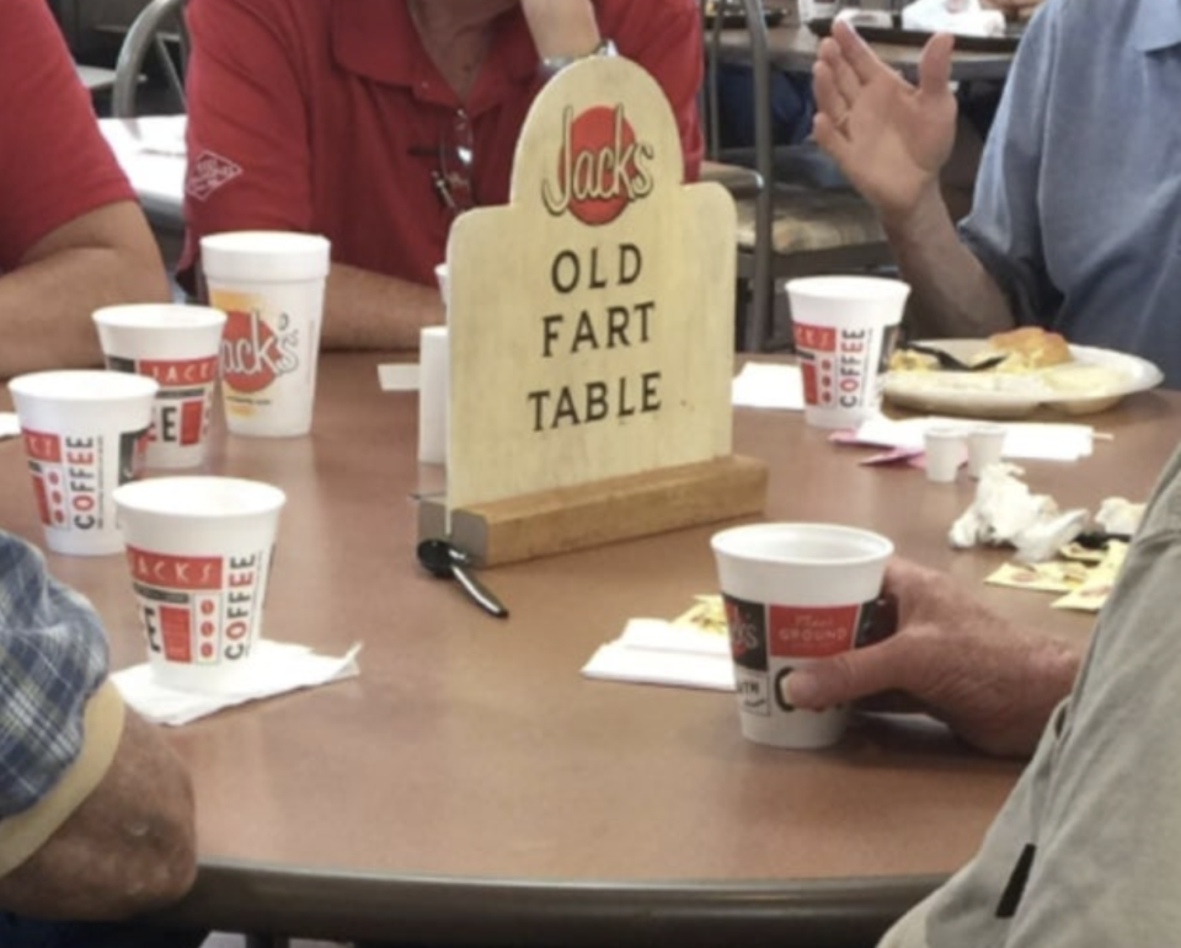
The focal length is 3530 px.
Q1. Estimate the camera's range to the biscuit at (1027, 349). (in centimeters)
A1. 287.2 cm

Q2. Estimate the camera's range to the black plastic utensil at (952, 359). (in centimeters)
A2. 288.2 cm

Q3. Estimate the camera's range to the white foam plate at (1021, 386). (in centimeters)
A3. 279.0 cm

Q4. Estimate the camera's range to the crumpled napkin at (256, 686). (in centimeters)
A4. 210.0 cm

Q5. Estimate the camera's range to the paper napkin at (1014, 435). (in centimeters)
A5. 269.0 cm

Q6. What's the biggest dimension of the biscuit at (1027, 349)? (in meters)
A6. 0.074 m

